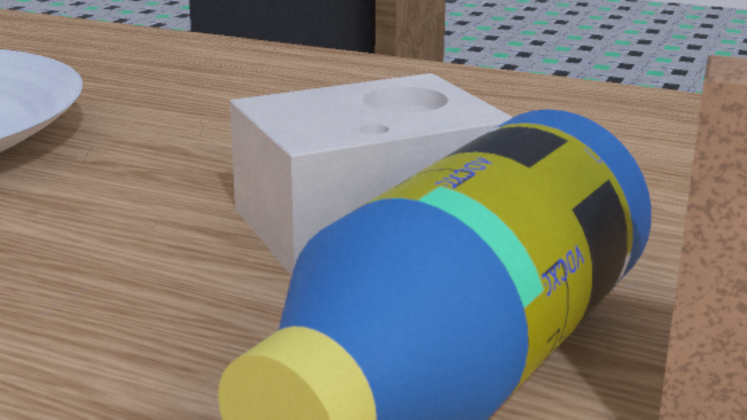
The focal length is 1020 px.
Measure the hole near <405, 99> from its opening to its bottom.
roughly 7 millimetres
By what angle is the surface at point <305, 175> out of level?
roughly 90 degrees
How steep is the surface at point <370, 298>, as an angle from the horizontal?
roughly 34 degrees
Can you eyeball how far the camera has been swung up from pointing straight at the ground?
roughly 66 degrees
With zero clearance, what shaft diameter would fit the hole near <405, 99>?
roughly 30 millimetres
